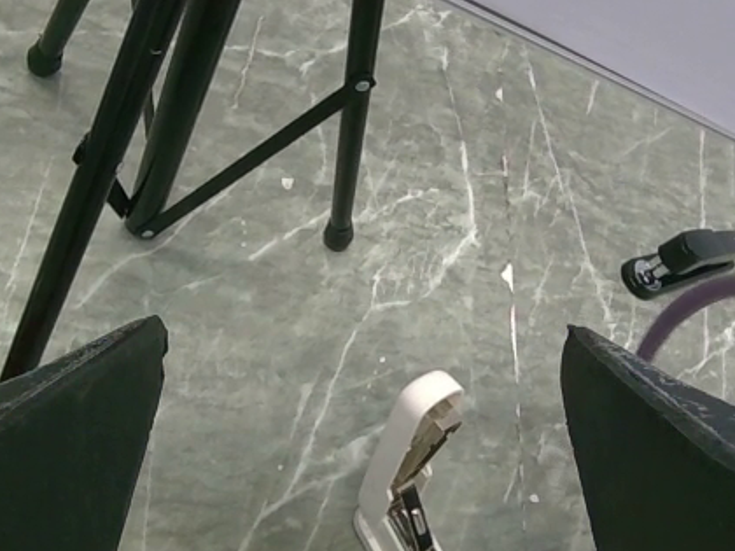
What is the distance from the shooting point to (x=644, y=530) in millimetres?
100

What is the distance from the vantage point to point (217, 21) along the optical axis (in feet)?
0.866

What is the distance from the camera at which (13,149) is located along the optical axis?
1.281 ft

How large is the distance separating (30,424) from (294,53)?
0.474 meters

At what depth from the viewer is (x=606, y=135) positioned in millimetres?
659

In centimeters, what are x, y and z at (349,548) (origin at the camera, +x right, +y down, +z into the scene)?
(-1.0, 14.4, 36.4)

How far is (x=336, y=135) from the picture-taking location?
504mm

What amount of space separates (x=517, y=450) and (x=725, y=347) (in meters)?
0.261

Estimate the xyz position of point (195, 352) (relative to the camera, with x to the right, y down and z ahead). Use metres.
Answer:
(-0.094, 0.042, 0.379)

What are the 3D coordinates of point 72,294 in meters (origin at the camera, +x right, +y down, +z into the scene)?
(-0.156, 0.010, 0.366)

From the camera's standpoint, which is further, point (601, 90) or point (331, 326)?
point (601, 90)

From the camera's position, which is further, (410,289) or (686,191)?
(686,191)

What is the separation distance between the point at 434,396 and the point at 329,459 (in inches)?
4.46

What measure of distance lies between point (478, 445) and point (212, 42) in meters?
0.284

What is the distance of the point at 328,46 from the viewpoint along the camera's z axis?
548 millimetres

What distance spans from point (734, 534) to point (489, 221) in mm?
464

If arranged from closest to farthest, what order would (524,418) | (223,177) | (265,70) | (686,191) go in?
(223,177)
(524,418)
(265,70)
(686,191)

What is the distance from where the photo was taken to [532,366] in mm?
478

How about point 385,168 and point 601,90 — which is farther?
point 601,90

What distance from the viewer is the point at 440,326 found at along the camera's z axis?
0.460 m

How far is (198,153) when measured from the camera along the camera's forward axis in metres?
0.445

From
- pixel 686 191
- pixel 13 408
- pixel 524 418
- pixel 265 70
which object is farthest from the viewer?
pixel 686 191

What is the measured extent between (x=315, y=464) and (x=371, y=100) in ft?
0.957
